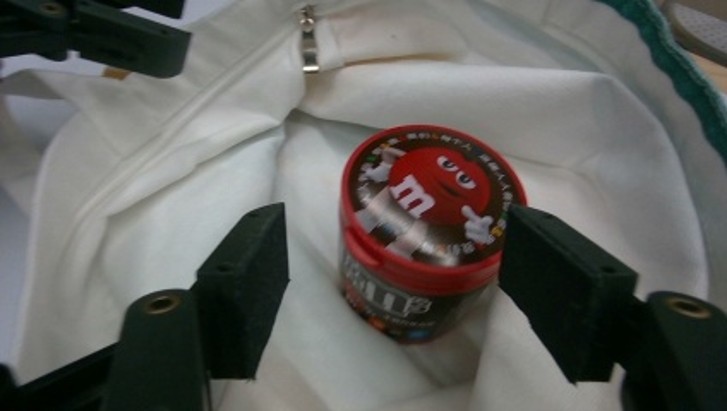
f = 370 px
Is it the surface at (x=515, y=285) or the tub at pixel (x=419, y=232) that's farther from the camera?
I'd go with the tub at pixel (x=419, y=232).
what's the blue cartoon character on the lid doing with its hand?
the character on the lid is red, not blue, and it's pointing a finger.
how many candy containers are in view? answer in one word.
one
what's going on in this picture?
a gripper's black fingers are reaching around a small round candy container with a red lid that sits inside a white fabric bag.
